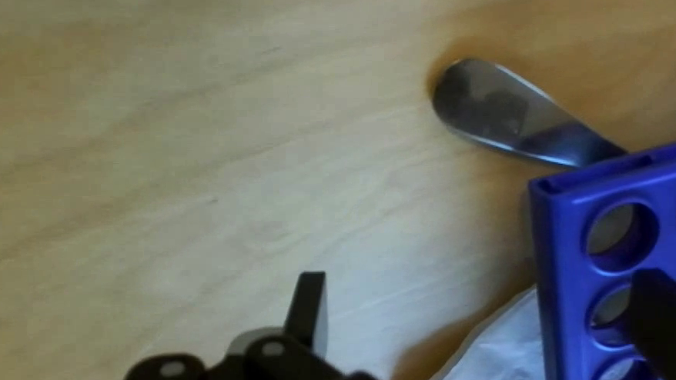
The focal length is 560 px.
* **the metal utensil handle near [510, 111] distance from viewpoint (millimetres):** 189
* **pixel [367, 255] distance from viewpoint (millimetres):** 215
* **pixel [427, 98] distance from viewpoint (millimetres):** 187
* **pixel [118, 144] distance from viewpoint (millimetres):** 186
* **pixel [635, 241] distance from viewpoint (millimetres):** 188
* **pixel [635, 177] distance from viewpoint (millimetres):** 176
